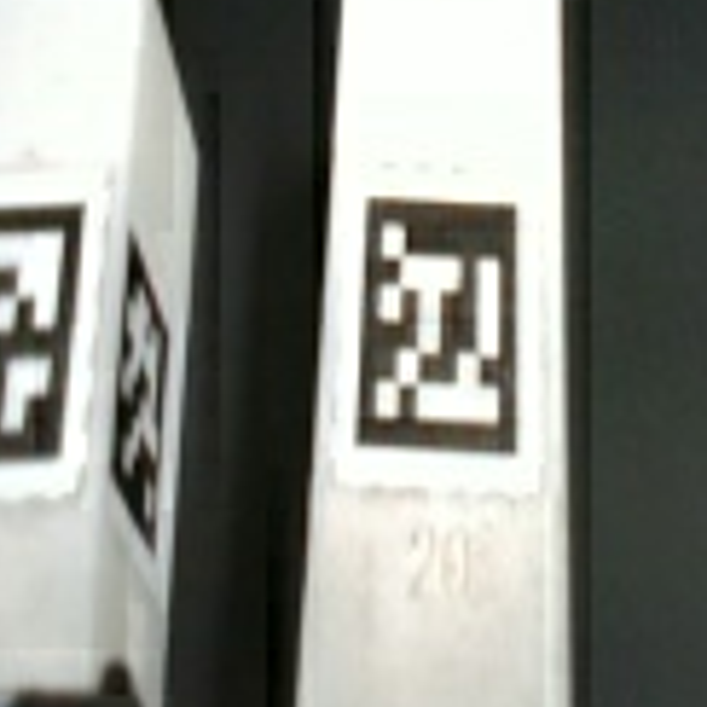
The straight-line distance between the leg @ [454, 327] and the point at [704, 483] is 51 mm.
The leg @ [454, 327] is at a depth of 111 mm.
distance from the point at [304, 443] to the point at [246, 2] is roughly 49 mm
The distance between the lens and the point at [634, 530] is 136 mm.
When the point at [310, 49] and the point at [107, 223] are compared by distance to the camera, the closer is the point at [107, 223].
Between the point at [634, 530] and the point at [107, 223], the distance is 79 mm.
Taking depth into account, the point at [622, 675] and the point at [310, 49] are 79 mm apart.
